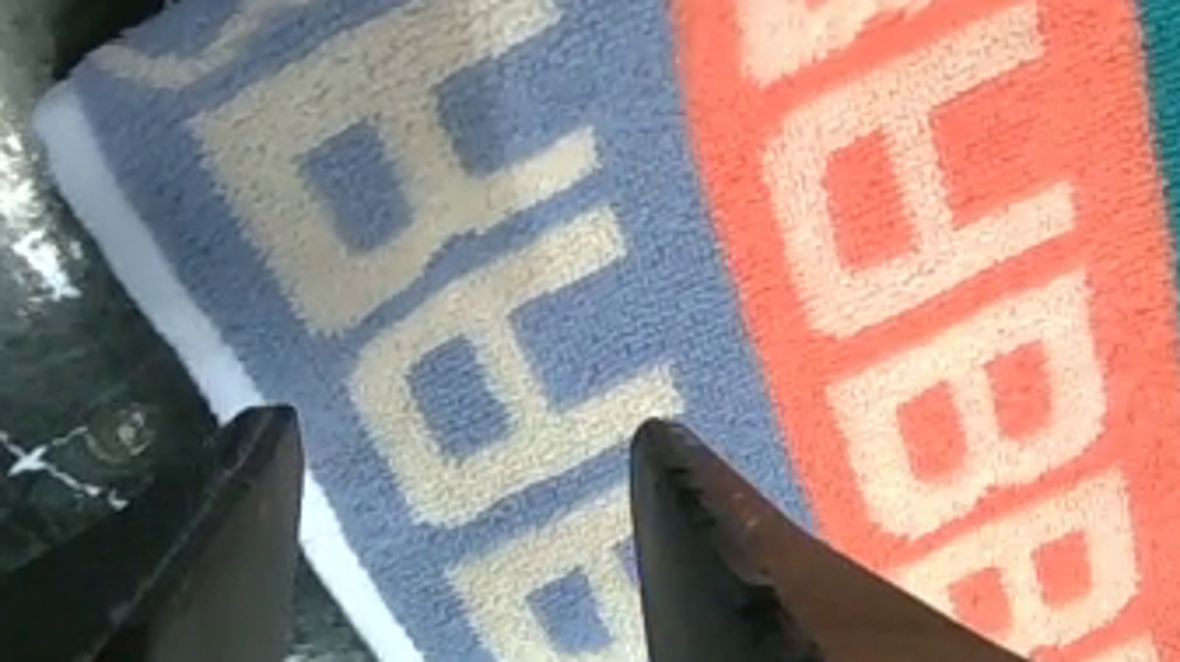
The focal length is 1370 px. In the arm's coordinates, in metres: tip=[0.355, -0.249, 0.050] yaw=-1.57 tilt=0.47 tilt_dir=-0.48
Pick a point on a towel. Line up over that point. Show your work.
Towel: pixel (933, 89)
Where the gripper would land: (411, 319)
Offset right in the image ≈ 0.068 m
Offset up in the image ≈ 0.029 m
Image right, in the arm's axes = (cos(yaw), sin(yaw)) = (cos(-1.57), sin(-1.57)) = (0.001, -1.000)
Image up, in the arm's axes = (-sin(yaw), cos(yaw)) = (1.000, 0.001)
Move = offset right × image right + offset up × image up = 0.068 × (0.001, -1.000) + 0.029 × (1.000, 0.001) = (0.029, -0.068) m
Target = tip + move = (0.355, -0.249) + (0.029, -0.068) = (0.384, -0.317) m
Length of the move = √(0.029² + (-0.068)²) = 0.074 m
Lined up before moving (within 0.02 m)? 0.074 ≥ 0.02, so no
